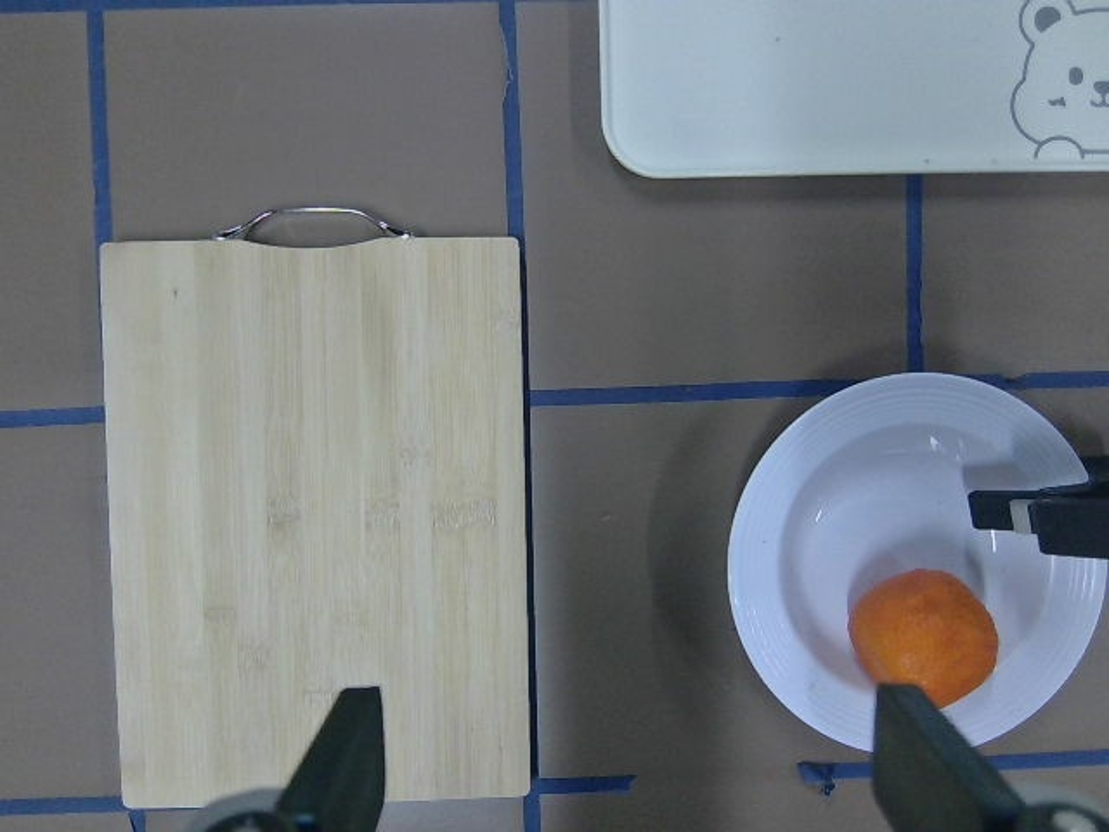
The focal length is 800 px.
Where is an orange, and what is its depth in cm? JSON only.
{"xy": [922, 631], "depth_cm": 42.9}
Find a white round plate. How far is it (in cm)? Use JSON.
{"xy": [853, 501], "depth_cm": 48.5}
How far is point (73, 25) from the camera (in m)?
0.457
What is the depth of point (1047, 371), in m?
0.492
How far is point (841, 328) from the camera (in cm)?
48.5
